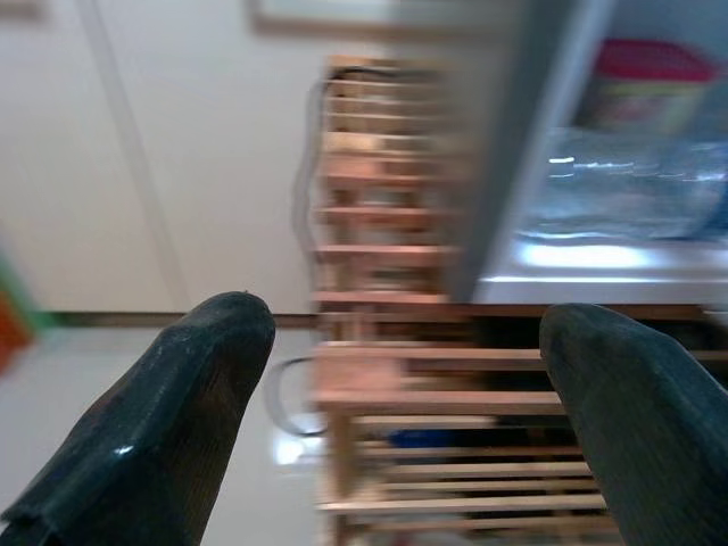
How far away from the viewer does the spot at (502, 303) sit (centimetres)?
Approx. 30.0 cm
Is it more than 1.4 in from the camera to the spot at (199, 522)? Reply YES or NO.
YES
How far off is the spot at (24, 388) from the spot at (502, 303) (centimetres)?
Approx. 94.8 cm
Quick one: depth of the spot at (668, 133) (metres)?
Approx. 0.367 m
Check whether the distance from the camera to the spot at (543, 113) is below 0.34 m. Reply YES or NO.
YES
